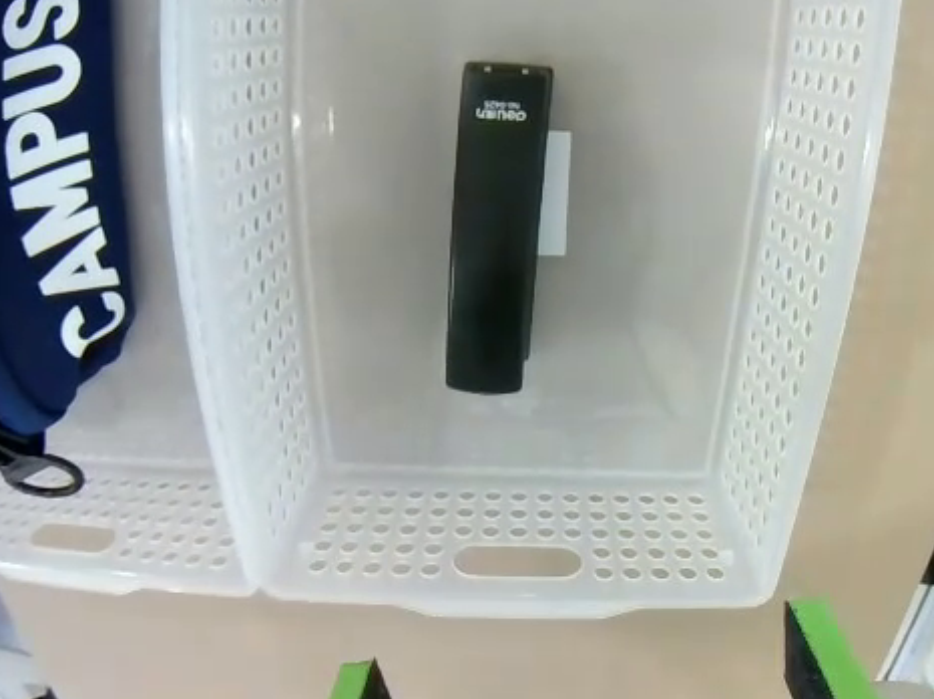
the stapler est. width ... 2.8 cm
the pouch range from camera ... 20.2 cm
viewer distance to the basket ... 23.7 cm
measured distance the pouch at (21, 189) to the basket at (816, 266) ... 28.9 cm
